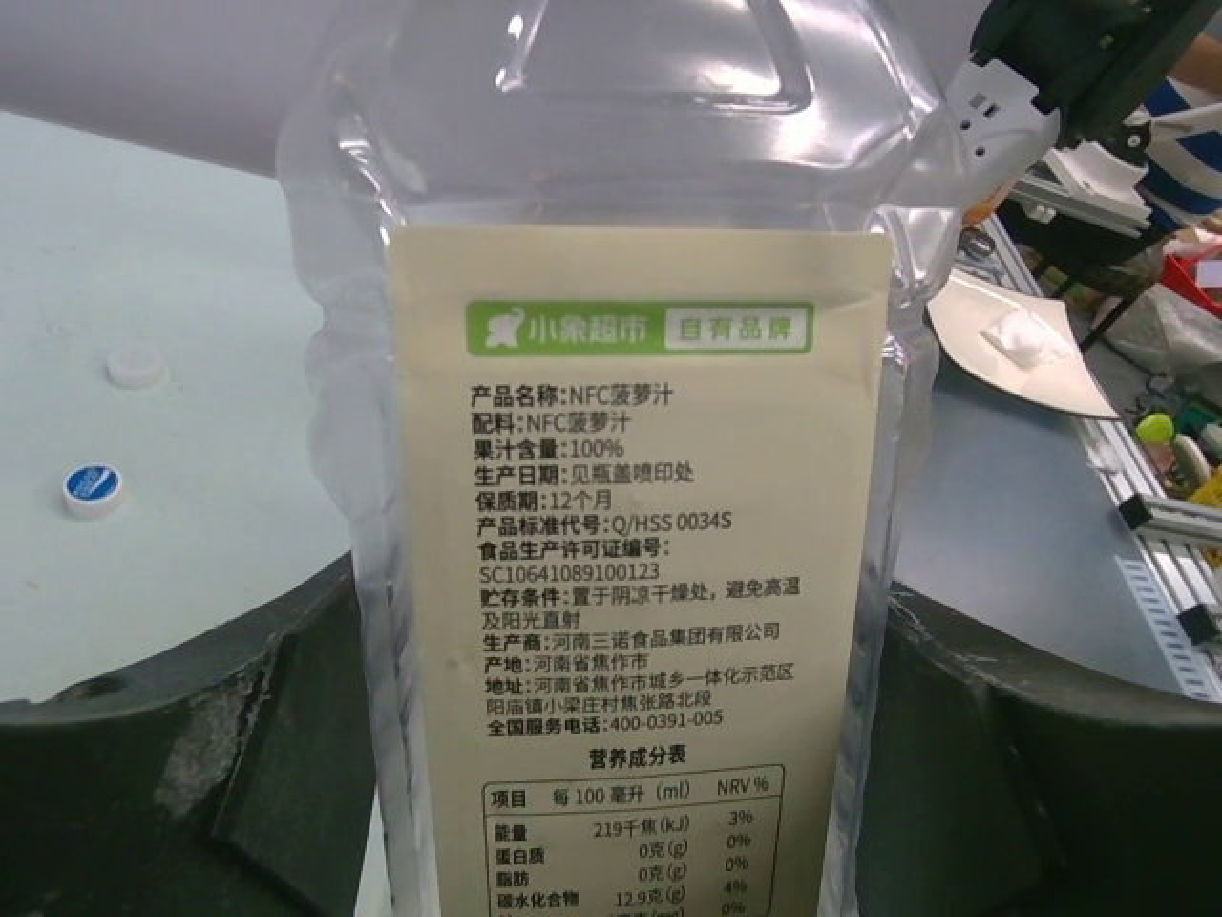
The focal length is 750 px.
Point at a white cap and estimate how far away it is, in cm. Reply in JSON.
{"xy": [96, 486], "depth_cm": 42.4}
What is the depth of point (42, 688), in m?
0.367
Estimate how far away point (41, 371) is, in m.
0.472
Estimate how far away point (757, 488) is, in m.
0.087
